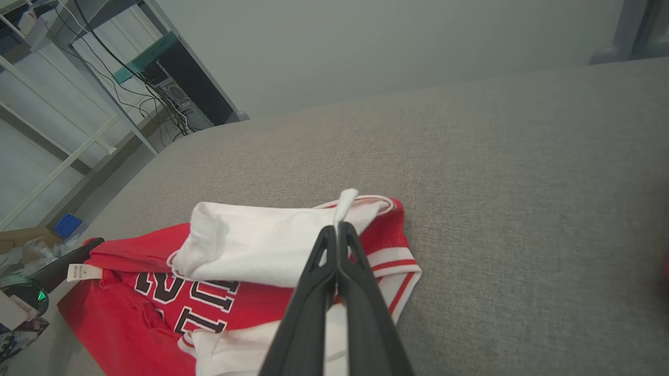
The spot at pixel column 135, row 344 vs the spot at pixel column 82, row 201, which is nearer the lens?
spot at pixel column 135, row 344
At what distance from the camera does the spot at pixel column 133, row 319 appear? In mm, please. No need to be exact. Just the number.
250
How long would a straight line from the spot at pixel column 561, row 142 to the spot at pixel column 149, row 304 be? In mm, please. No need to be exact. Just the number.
391
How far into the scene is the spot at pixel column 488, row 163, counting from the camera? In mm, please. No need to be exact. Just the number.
200
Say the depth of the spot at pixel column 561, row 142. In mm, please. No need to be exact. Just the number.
186
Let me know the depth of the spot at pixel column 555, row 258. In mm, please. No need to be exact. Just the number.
143
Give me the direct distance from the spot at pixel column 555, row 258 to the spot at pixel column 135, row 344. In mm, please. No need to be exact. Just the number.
331
